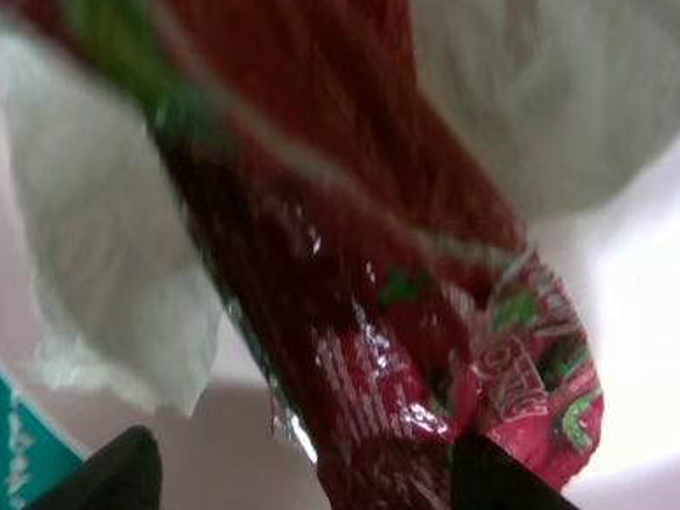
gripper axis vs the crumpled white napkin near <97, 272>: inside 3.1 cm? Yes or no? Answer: no
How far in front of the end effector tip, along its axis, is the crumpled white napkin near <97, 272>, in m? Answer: 0.023
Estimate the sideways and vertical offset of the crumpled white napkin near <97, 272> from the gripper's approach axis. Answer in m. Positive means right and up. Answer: (-0.039, 0.023)
